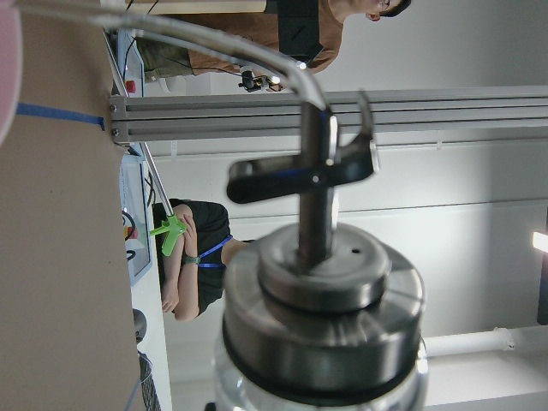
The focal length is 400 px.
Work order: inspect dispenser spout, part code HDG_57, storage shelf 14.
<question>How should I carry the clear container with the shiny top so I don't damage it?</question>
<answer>Hold its body, not the spout</answer>
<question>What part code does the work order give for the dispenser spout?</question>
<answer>HDG_57</answer>
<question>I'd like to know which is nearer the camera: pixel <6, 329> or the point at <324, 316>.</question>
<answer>point at <324, 316></answer>
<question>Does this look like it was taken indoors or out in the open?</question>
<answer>Indoors, in a white-walled room</answer>
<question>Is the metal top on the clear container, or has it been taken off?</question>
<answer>It's on</answer>
